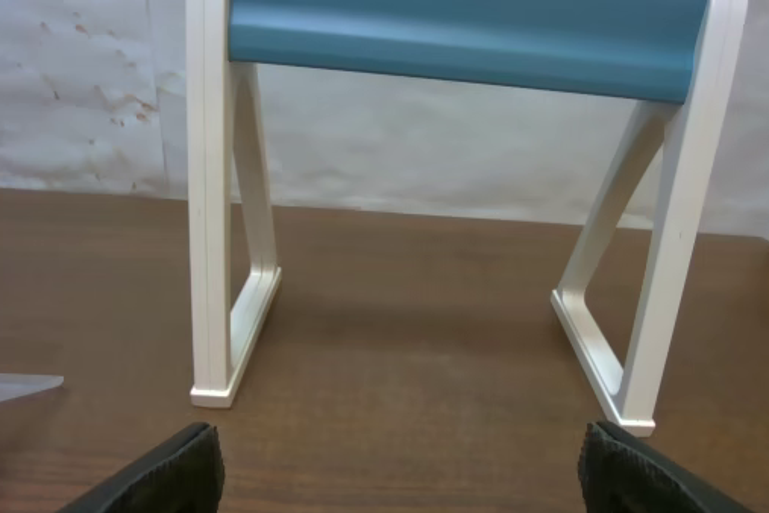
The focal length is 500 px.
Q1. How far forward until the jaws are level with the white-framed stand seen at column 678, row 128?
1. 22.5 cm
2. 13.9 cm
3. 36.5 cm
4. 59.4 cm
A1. 1.

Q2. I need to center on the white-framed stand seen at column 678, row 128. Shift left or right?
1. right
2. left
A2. 1.

